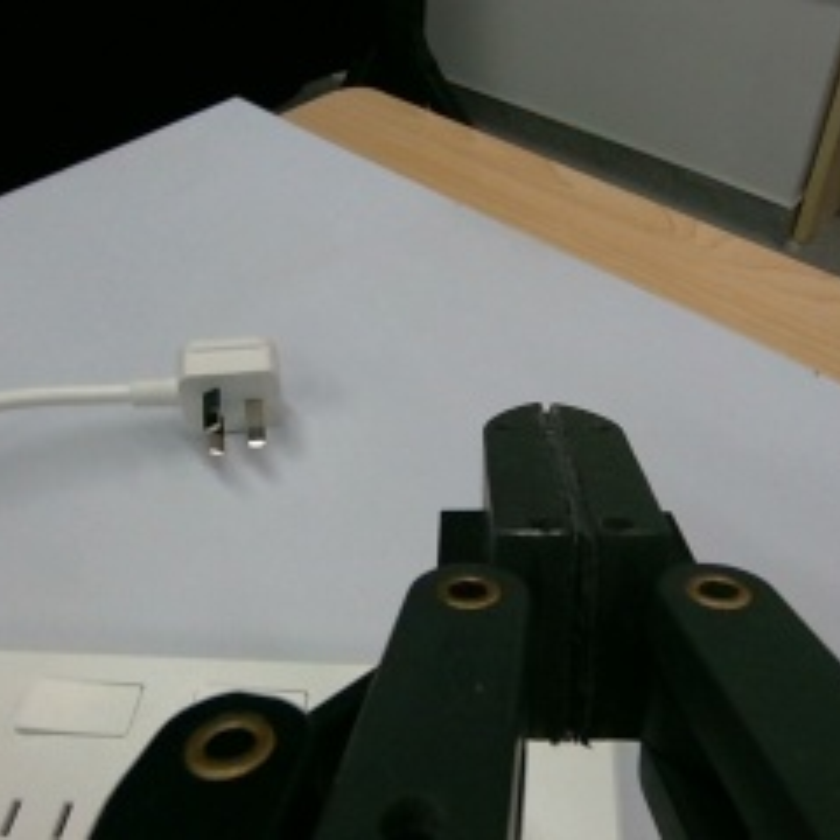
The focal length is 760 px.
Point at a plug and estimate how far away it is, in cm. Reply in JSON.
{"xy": [229, 365], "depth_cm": 26.8}
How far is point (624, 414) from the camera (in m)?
0.293
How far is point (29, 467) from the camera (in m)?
0.283
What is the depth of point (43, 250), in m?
0.382
